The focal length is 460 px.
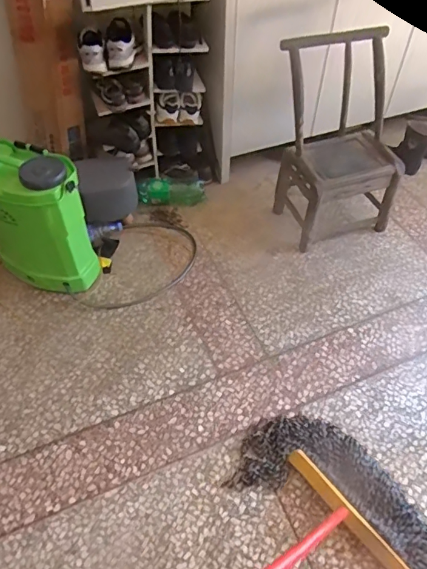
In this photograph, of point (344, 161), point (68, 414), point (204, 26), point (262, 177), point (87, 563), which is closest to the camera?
point (87, 563)

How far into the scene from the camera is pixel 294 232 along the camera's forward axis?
1.705 metres

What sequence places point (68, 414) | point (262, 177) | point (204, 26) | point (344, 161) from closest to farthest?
1. point (68, 414)
2. point (204, 26)
3. point (344, 161)
4. point (262, 177)

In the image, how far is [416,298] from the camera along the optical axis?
154.1cm

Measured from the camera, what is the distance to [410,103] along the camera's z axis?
1.943 meters

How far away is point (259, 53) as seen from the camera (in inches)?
60.20

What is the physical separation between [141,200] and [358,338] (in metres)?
0.911

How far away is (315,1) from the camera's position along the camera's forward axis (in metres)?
1.489

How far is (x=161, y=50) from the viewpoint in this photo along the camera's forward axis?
4.595 feet

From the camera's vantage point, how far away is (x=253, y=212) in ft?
5.784

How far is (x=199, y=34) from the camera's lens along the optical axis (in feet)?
4.639

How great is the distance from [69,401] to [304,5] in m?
1.436

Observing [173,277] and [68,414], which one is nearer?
[68,414]

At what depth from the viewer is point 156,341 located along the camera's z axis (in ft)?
4.662

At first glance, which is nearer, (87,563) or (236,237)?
(87,563)

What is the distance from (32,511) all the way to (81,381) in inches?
13.83

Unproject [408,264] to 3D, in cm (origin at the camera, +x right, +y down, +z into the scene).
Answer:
(69.7, -7.3, 163.4)

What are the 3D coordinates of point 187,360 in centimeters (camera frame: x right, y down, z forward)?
(-8.0, 22.8, 138.2)

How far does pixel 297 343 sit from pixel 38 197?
2.837 ft

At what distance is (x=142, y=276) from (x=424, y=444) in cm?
98.6

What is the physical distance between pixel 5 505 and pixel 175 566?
44.4cm

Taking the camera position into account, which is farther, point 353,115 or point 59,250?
point 353,115

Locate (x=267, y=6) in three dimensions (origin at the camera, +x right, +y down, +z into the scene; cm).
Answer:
(16.9, -87.4, 144.0)
